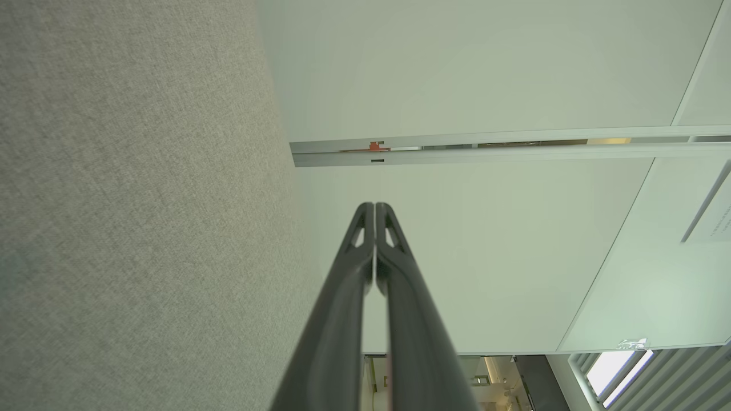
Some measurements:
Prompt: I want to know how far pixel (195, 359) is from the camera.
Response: Around 197 mm.

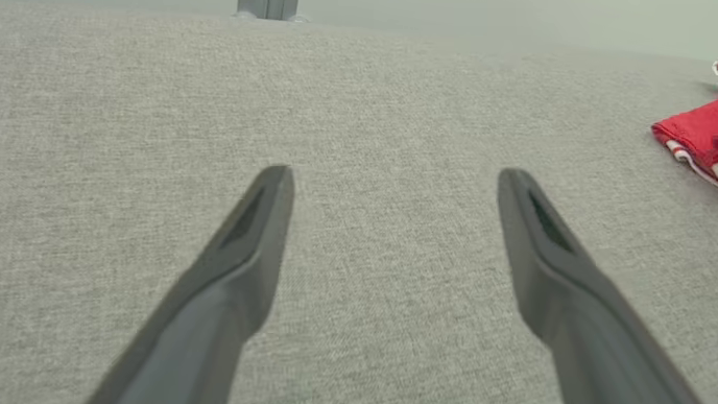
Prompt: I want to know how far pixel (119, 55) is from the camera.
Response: Around 261 mm.

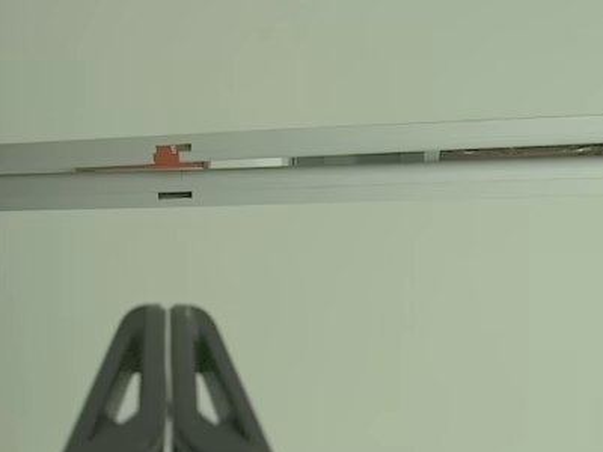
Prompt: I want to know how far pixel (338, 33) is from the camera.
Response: Around 698 mm.

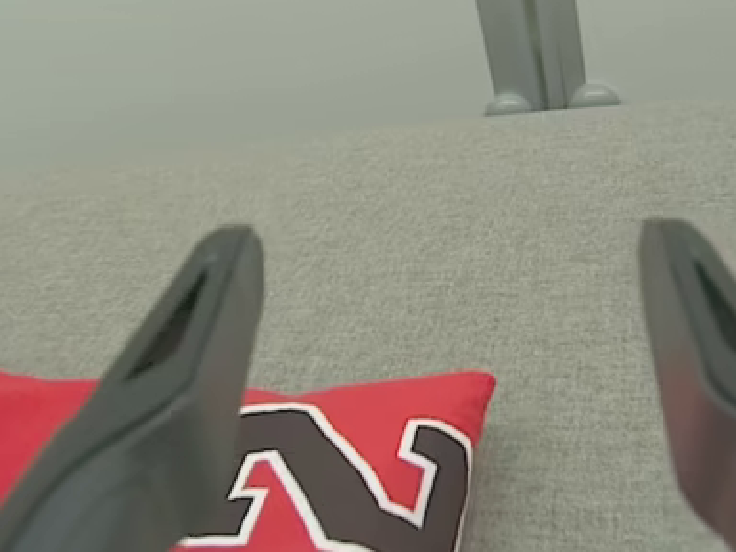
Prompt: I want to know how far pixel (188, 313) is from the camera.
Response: Around 98 mm.

